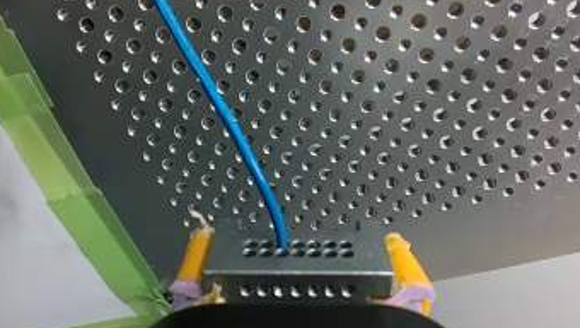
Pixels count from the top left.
**Give me the depth of pixel (x=171, y=96). Give it in cm. No need to be exact. Write numbers in words.**
Thirty-two centimetres

**How far is pixel (x=67, y=246) from pixel (x=171, y=96) (cm)? No need to be exact. Write numbers in words.**
Sixteen centimetres

**Find the distance between pixel (x=382, y=151) and the camera. Give it in cm. No need to be exact. Write numbers in words.**
Thirty-three centimetres

